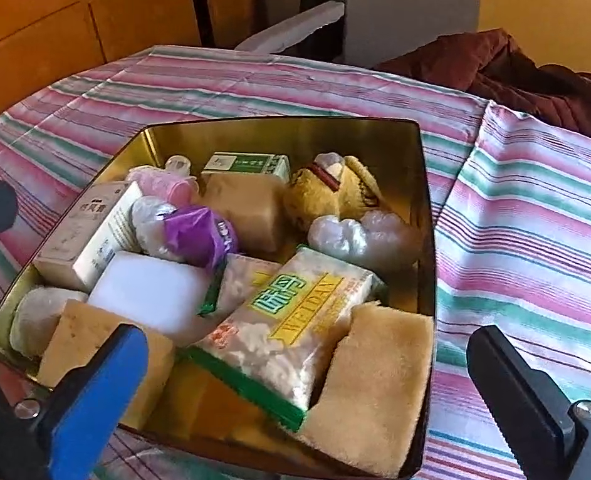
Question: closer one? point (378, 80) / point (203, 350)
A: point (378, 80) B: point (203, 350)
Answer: B

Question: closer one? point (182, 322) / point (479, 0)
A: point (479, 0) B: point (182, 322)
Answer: B

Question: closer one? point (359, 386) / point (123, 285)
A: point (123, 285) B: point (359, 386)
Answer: B

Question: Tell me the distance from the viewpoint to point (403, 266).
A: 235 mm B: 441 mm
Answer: A

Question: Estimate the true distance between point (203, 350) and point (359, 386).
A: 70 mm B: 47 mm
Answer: A

